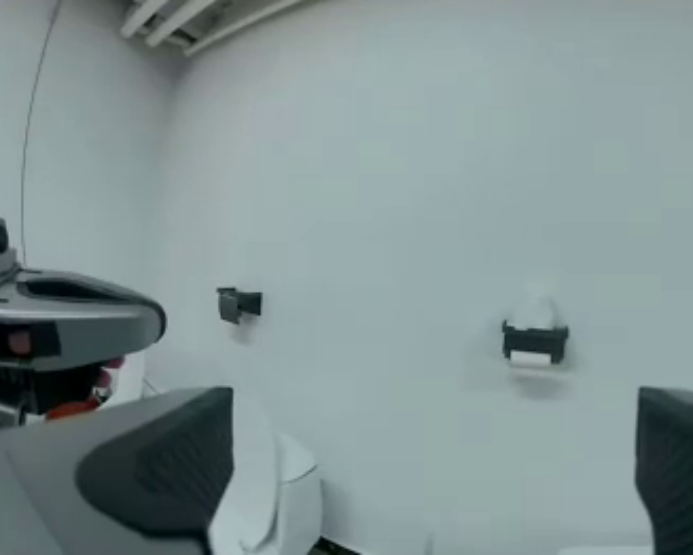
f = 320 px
[request] depth of the toilet paper roll located at (530, 359)
1) 216 centimetres
2) 68 centimetres
3) 122 centimetres
4) 385 centimetres
[reply] 2) 68 centimetres
[request] depth of the spot at (429, 51)
1) 193 centimetres
2) 93 centimetres
[reply] 2) 93 centimetres
[request] depth of the spot at (626, 1)
1) 94 centimetres
2) 169 centimetres
3) 53 centimetres
[reply] 3) 53 centimetres
[request] depth of the spot at (585, 102)
1) 64 centimetres
2) 38 centimetres
[reply] 1) 64 centimetres
[request] depth of the spot at (526, 204)
1) 76 centimetres
2) 44 centimetres
[reply] 1) 76 centimetres
